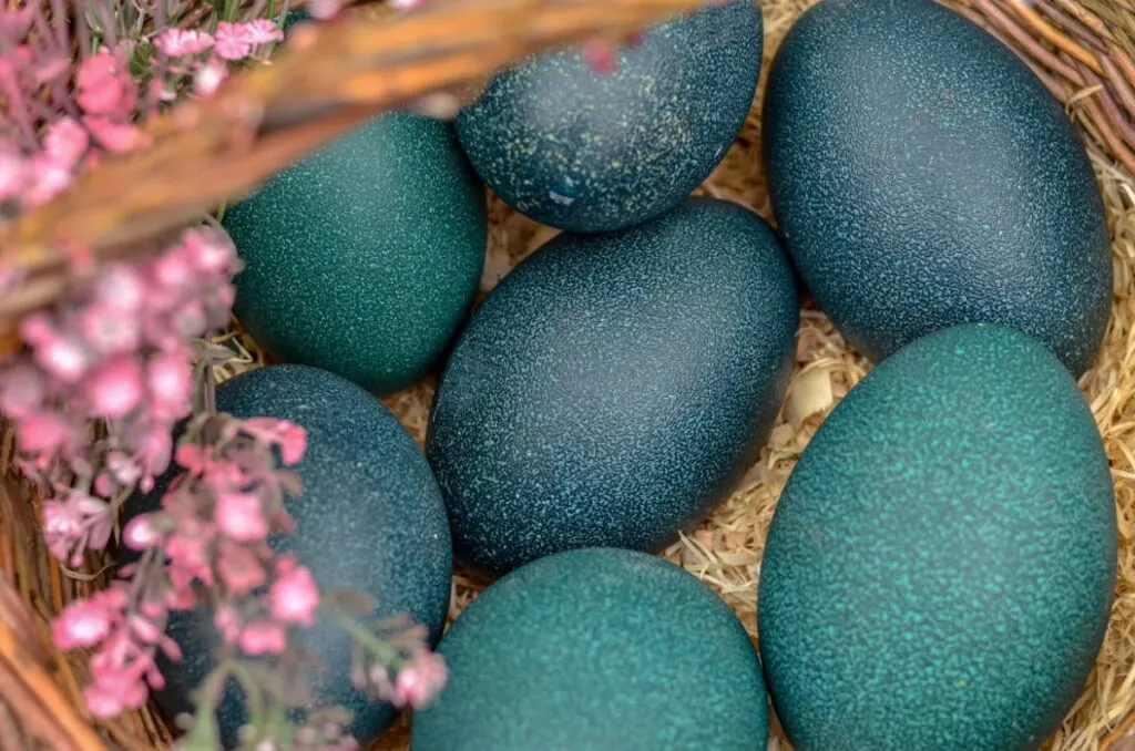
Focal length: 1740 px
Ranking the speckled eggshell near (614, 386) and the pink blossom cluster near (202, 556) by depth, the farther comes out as the speckled eggshell.
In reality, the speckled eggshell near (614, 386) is 9 cm wide.
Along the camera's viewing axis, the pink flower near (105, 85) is 41 cm out.
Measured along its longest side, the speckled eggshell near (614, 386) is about 13 cm.
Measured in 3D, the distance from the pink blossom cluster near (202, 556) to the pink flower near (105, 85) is 11 cm.
